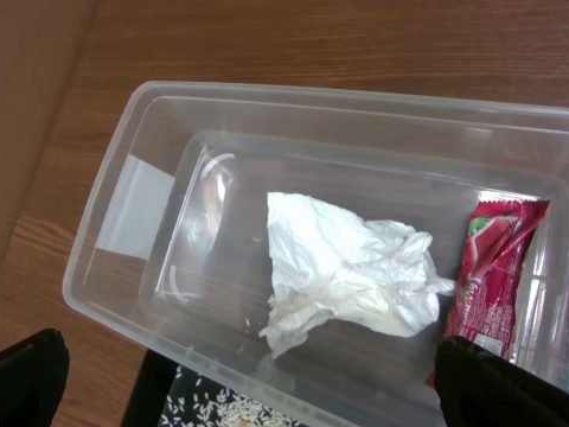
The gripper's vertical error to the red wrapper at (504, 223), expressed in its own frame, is 45mm down.
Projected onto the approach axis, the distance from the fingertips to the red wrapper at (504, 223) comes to 155mm.
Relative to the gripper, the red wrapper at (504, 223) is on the right.
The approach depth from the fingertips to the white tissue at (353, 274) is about 154mm.
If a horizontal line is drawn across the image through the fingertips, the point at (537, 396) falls below it.
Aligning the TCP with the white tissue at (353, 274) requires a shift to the right.
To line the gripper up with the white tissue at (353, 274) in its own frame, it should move 71mm right and 85mm down.
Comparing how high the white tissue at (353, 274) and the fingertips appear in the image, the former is higher.
